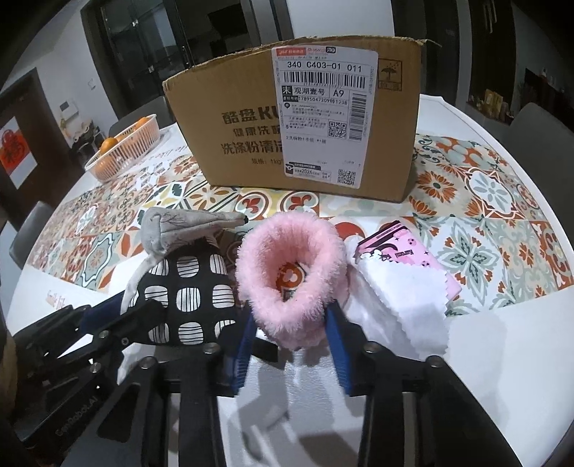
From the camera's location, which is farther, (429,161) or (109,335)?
(429,161)

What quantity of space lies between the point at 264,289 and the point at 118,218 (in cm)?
32.9

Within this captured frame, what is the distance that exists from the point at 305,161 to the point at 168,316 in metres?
0.169

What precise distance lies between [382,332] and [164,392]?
0.115 meters

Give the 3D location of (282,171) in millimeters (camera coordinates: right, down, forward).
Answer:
(-8, -75, 211)

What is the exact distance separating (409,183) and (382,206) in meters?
0.054

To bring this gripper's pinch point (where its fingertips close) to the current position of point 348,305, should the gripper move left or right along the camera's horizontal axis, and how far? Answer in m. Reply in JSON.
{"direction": "right", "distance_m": 0.035}

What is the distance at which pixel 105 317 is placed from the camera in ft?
0.353

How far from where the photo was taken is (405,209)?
0.190 metres

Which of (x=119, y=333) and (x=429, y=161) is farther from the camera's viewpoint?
(x=429, y=161)

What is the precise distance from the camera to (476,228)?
16.2 centimetres

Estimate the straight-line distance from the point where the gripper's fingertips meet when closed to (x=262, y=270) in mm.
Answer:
29

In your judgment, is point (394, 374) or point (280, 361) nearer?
point (394, 374)

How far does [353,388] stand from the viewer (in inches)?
2.48

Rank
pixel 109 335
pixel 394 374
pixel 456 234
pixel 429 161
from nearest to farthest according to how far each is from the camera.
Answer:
pixel 394 374 → pixel 109 335 → pixel 456 234 → pixel 429 161

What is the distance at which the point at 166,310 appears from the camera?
0.123m

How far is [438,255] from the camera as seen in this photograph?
15.6 cm

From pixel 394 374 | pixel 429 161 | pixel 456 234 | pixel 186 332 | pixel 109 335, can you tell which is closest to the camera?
pixel 394 374

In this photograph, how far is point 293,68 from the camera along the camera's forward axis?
0.120 metres

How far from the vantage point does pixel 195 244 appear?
0.154m

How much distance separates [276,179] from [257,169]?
0.022 m

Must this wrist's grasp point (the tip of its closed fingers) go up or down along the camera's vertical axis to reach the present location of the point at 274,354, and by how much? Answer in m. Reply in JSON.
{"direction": "down", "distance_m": 0.031}

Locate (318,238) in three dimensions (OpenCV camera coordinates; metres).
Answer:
(0.016, -0.005, 0.125)

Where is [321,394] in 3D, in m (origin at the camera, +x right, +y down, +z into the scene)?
(0.019, 0.092, 0.115)

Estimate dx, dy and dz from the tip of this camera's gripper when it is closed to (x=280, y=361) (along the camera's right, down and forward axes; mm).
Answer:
(-8, 39, 4)

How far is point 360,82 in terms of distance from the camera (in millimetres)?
115

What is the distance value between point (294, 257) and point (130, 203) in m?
0.324
